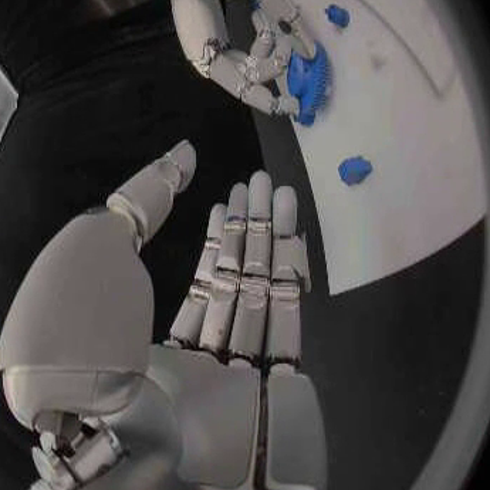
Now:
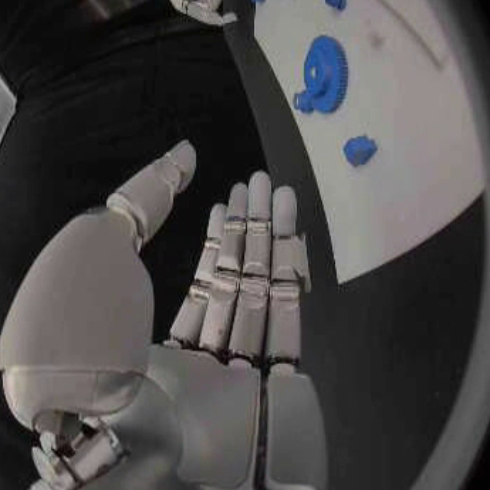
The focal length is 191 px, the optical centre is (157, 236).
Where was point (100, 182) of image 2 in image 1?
[100, 182]
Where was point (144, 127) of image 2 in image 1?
[144, 127]
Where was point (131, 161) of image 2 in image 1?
[131, 161]
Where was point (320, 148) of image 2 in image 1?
[317, 163]
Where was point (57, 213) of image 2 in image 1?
[57, 212]
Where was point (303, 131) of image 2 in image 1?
[301, 144]
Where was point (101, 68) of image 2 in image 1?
[102, 67]
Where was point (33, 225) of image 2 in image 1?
[33, 223]
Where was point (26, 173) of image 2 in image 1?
[26, 171]
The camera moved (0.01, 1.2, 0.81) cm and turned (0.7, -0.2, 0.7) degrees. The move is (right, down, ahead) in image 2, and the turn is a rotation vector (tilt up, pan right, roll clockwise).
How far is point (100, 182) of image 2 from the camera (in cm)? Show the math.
In image 1: (100, 182)
Lens distortion: too large to triangulate
Estimated depth ≈ 90.5 cm
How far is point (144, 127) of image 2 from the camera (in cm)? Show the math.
In image 1: (144, 127)
Lens distortion: too large to triangulate
Estimated depth ≈ 94.1 cm
